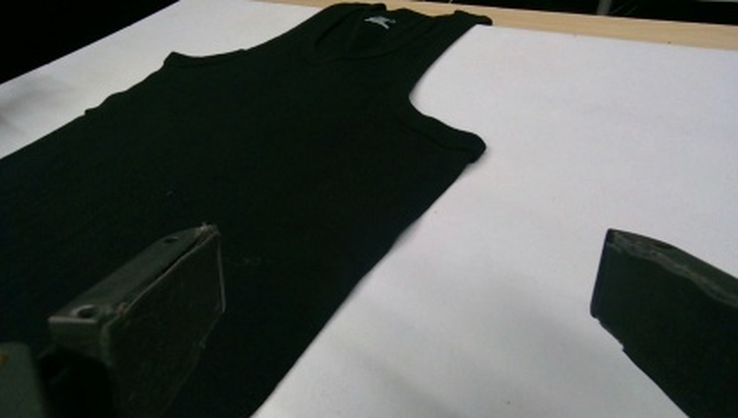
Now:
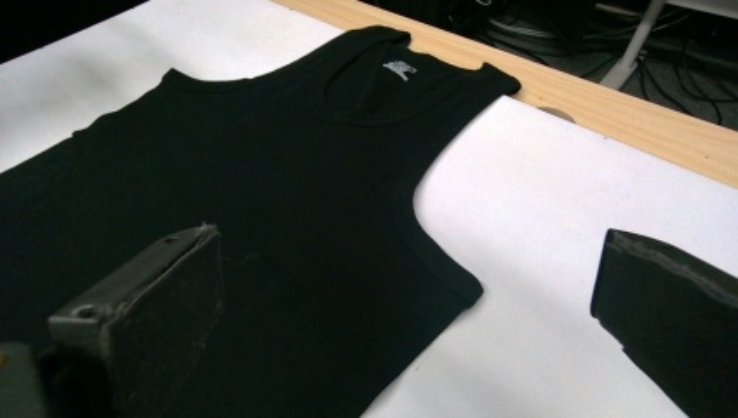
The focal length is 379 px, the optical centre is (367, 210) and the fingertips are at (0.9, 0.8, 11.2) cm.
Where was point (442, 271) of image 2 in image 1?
[445, 137]
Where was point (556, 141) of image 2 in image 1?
[531, 45]
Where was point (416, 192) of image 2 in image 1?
[412, 94]
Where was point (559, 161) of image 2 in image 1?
[536, 55]
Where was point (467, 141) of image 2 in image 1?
[452, 56]
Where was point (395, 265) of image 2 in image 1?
[401, 141]
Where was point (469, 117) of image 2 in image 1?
[450, 41]
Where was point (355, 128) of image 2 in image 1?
[347, 63]
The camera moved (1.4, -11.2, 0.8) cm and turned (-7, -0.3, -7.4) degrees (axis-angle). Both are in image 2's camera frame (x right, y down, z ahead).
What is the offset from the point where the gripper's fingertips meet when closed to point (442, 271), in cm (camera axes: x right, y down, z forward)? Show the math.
In image 1: (445, 137)
Lens distortion: small
Without the rotation = (445, 137) rotated by (7, 0.3, 7.4) degrees = (462, 99)
Parallax in y = 99 − 271 = -172 px
Pixels from centre = 99 − 210 = -111 px
Depth = (focal length × move down − pixels from centre × move ahead) / parallax = (379 × (-11.2) − (-111) × 0.8) / (-172) = (-4244.8 − (-88.8)) / (-172) = -4156 / (-172) = 24.2 cm
Right of the camera = (x − centre x) × depth / focal length = (442 − 367) × 24.2 / 379 = 4.8 cm
Down from the camera = (y − centre y) × depth / focal length = (271 − 210) × 24.2 / 379 = 3.9 cm
From the fingertips = (right, down, depth) − fingertips = (4.8, 3.9, 24.2) − (0.9, 0.8, 11.2) = (3.9, 3.1, 13.0) cm
Is that point where the fingertips would close? no
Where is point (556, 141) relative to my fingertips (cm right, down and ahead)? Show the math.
In image 1: (531, 45)
Lens distortion: small
Without the rotation = (531, 45) rotated by (7, 0.3, 7.4) degrees = (568, 11)
Parallax in y = 11 − 141 = -130 px
Pixels from centre = 11 − 210 = -199 px
Depth = (focal length × move down − pixels from centre × move ahead) / parallax = (379 × (-11.2) − (-199) × 0.8) / (-130) = (-4244.8 − (-159.2)) / (-130) = -4085.6 / (-130) = 31.4 cm
Right of the camera = (x − centre x) × depth / focal length = (556 − 367) × 31.4 / 379 = 15.7 cm
Down from the camera = (y − centre y) × depth / focal length = (141 − 210) × 31.4 / 379 = -5.7 cm
From the fingertips = (right, down, depth) − fingertips = (15.7, -5.7, 31.4) − (0.9, 0.8, 11.2) = (14.8, -6.5, 20.2) cm
Is that point where the fingertips would close? no
